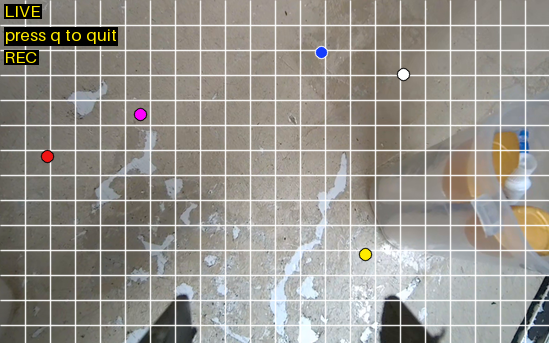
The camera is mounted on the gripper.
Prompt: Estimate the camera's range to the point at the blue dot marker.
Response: Approx. 28.7cm

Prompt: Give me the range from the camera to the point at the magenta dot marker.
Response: Approx. 25.7cm

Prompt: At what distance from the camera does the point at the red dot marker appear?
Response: Approx. 24.3cm

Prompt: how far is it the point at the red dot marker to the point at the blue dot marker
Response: Approx. 24.1cm

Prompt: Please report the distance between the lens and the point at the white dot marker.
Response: Approx. 29.4cm

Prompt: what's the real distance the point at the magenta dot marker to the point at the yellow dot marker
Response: Approx. 21.3cm

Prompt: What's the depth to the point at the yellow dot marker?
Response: Approx. 26.1cm

